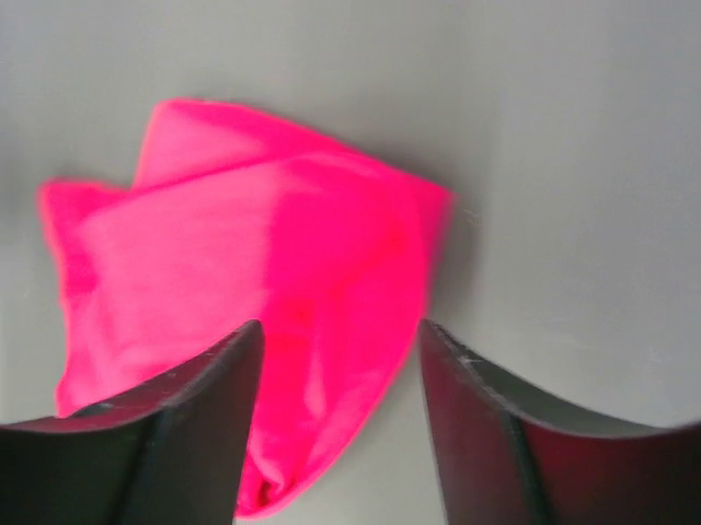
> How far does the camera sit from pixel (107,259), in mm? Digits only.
276
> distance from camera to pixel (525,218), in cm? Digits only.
22.7
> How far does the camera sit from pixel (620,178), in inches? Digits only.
8.3
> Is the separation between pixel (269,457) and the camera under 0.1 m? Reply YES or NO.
NO.
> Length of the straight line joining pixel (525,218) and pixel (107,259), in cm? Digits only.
25.6
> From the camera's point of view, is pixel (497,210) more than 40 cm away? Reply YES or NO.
NO.
